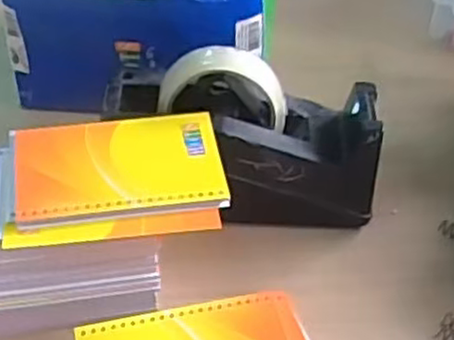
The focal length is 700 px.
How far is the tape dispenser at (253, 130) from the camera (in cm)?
51.4
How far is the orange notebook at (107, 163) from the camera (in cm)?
44.7
